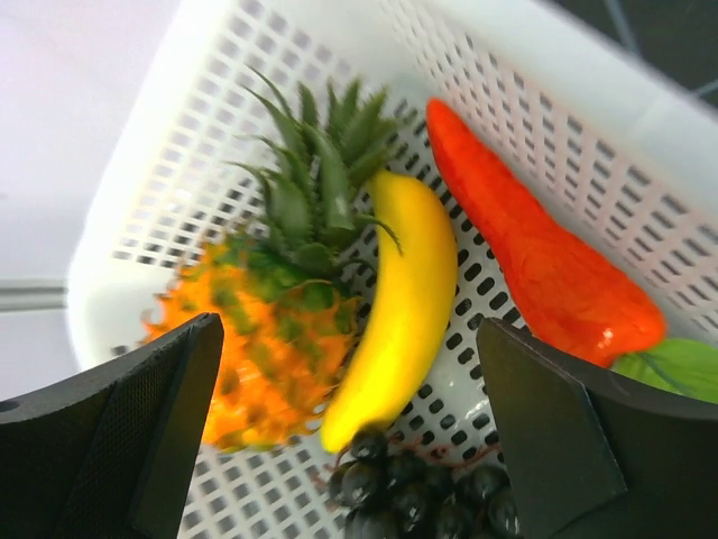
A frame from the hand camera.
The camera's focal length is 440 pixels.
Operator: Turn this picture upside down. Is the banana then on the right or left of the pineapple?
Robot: Left.
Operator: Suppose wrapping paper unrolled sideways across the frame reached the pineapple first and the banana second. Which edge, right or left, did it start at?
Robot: Left.
